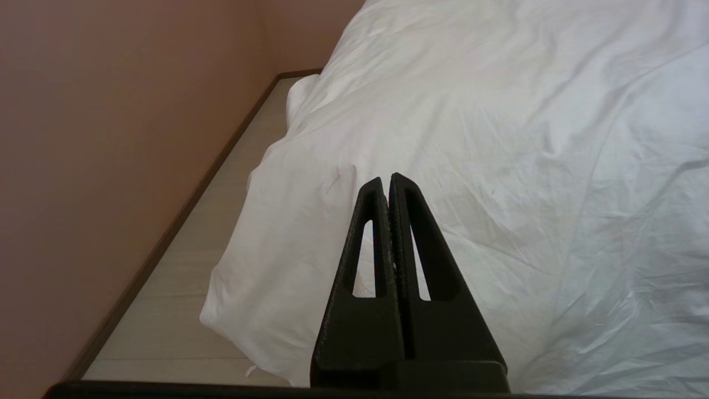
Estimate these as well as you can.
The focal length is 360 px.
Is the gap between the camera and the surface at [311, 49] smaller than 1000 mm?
no
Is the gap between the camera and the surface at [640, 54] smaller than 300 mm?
no
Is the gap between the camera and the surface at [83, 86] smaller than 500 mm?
no
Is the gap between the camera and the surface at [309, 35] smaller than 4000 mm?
yes
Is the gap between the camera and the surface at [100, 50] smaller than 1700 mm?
yes
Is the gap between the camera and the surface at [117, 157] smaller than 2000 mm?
yes
